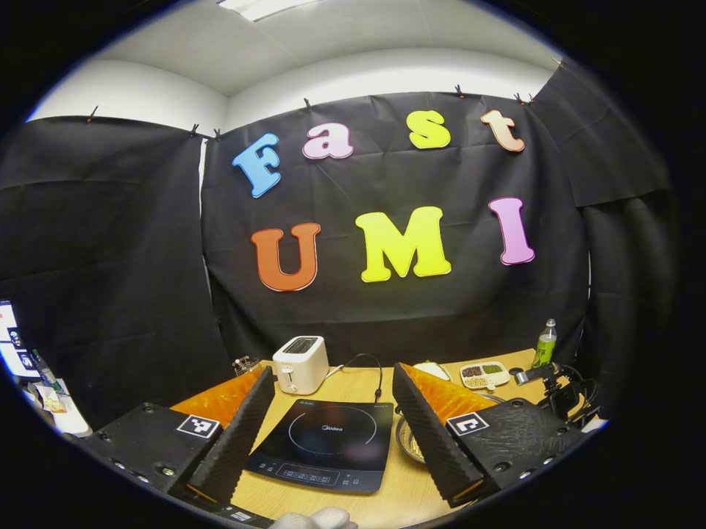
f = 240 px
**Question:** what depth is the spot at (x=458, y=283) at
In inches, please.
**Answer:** 31.5

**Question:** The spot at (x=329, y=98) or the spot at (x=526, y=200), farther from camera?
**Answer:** spot at (x=329, y=98)

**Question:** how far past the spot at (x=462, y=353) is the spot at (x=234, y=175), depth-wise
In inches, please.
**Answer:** 4.8

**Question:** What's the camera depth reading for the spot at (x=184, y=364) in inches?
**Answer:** 27.2

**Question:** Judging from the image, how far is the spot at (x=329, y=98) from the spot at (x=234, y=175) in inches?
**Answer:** 26.7

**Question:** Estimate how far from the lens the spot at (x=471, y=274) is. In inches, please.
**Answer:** 31.1

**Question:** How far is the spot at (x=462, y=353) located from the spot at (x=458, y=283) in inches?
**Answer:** 12.6

